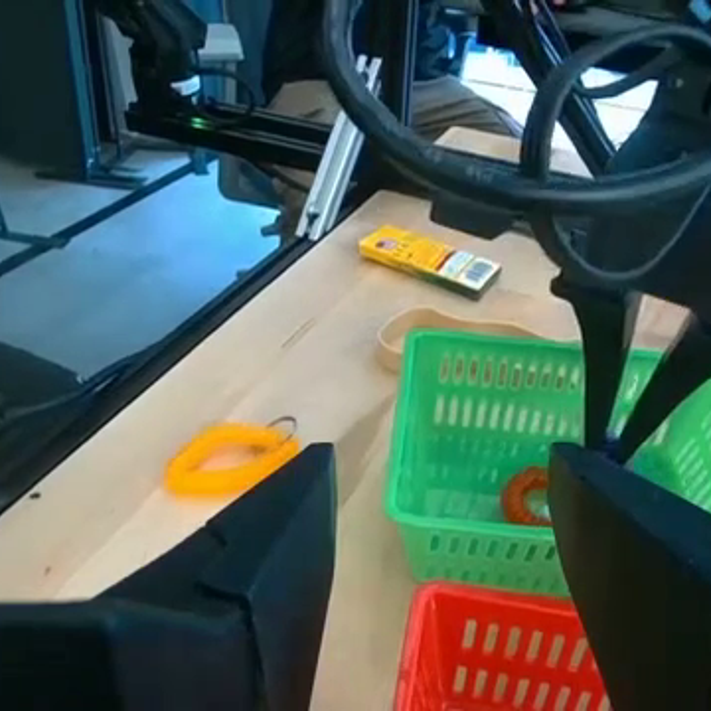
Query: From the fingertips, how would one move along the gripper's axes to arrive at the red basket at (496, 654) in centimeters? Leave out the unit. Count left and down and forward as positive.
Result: -2.3, 11.0, 6.6
